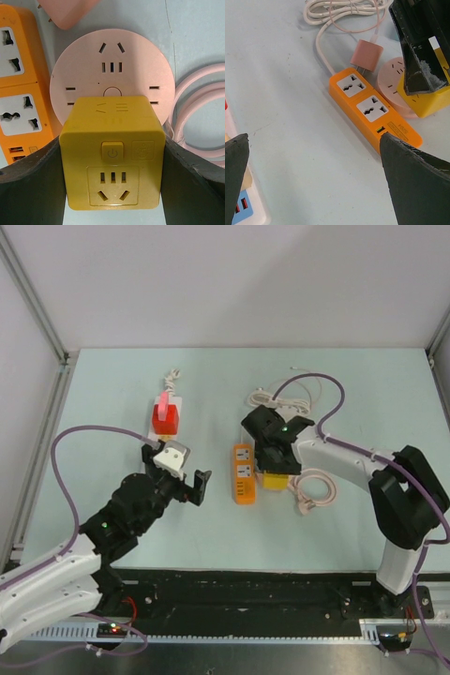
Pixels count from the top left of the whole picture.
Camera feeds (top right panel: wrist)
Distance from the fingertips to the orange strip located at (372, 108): 7.4 inches.
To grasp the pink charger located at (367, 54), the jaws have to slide right.
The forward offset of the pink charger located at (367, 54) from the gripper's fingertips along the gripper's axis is 8.8 inches.
